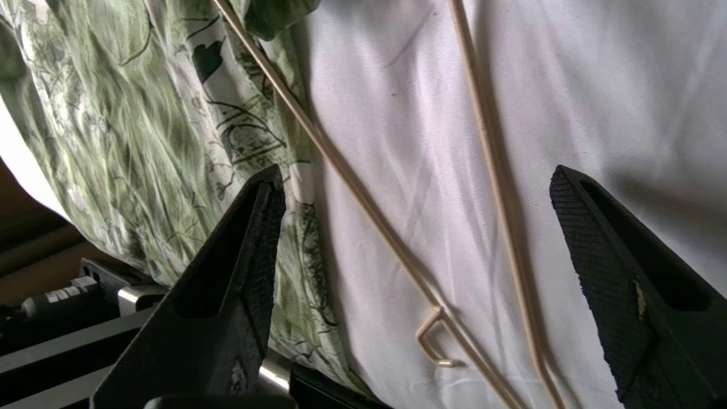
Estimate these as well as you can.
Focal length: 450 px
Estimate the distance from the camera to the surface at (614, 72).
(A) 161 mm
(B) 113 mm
B
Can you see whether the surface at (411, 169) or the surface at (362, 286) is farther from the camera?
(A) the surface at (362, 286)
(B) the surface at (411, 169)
A
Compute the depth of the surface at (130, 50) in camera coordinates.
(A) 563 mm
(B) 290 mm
B
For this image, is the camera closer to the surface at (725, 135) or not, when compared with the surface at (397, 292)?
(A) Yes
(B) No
A
